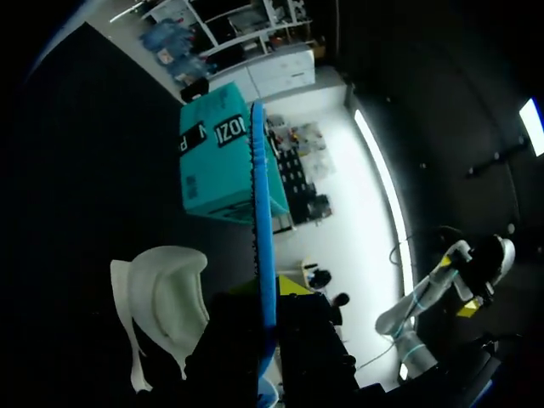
Input: Now determine: point (399, 84) or the shoe @ (166, 297), which is farther from the camera?
Output: point (399, 84)
Input: Taking 10 cm as the threshold, is the teal shoebox @ (208, 170) beyond it from the camera? Reply YES or NO.
Output: YES
Input: Give me the range from the camera to the insole @ (260, 213). Answer in cm. A rough figure will do.
Output: 8 cm
Input: Which of the two, point (161, 167) or point (317, 208), is further from the camera?
Output: point (317, 208)
Input: how far away is point (308, 150) from the camera in this shot
Answer in cm. A rough figure will do.
Output: 330 cm
Input: If I drew a straight line from point (246, 100) to the teal shoebox @ (208, 170), how long would it be? Answer in cm. A rough figure will do.
Output: 332 cm
Input: Say the depth of point (246, 100). Answer in cm. A rough figure will do.
Output: 296 cm
Input: camera to point (380, 170) distance pls
Answer in cm. A rough figure will do.
Output: 263 cm
